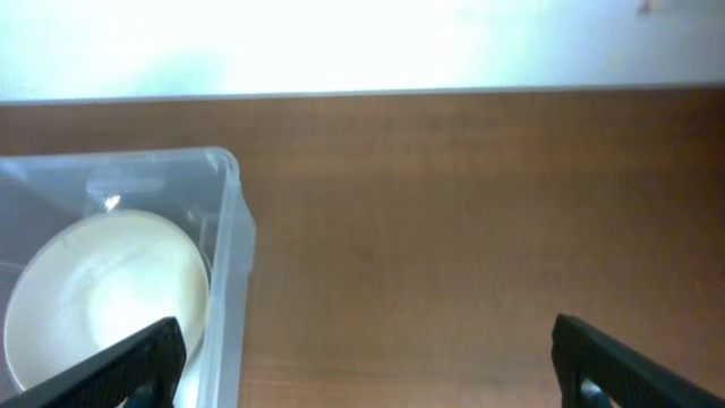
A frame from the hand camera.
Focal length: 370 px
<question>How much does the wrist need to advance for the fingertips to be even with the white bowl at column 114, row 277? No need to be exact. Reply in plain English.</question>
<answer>28 cm ahead.</answer>
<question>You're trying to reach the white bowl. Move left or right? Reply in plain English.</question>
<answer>My answer: left.</answer>
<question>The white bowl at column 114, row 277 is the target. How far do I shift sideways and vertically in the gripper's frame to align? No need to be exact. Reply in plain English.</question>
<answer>Shift 29 cm left and 18 cm down.</answer>
